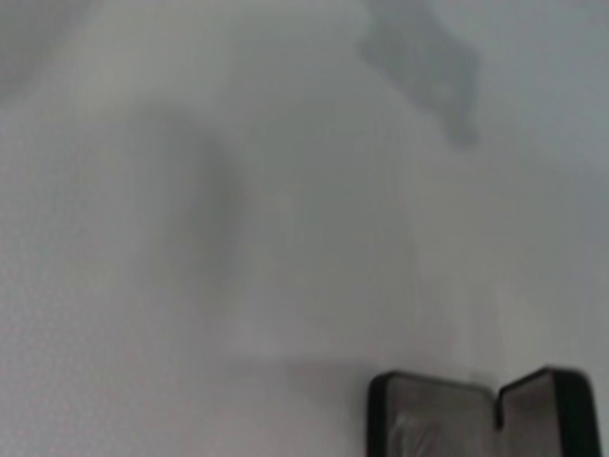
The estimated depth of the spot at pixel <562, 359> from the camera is 0.34 meters.
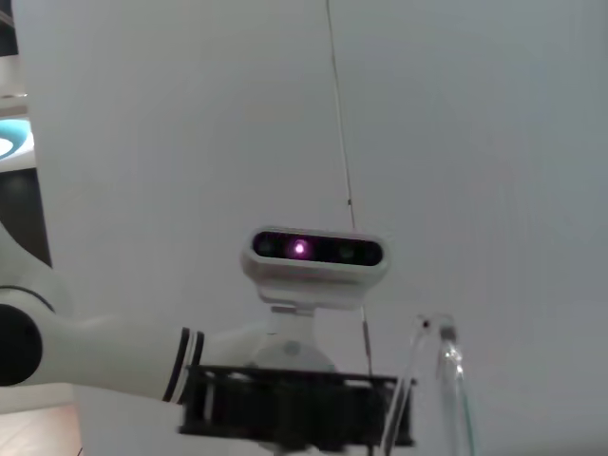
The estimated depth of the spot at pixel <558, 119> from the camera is 0.72 meters.
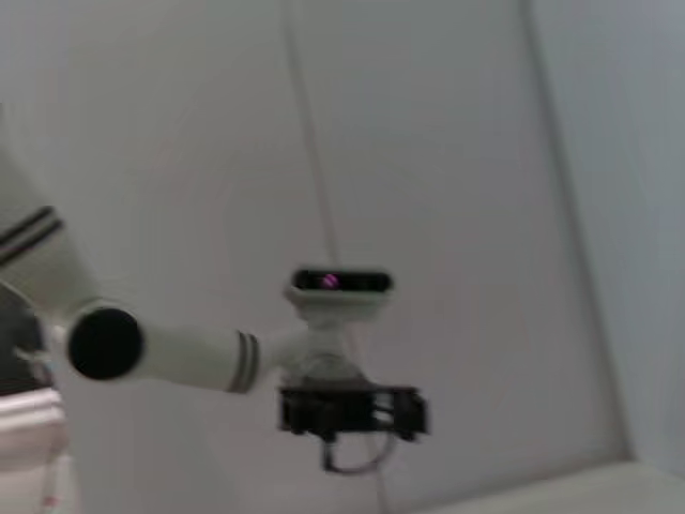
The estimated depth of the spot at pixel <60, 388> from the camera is 0.85 meters.
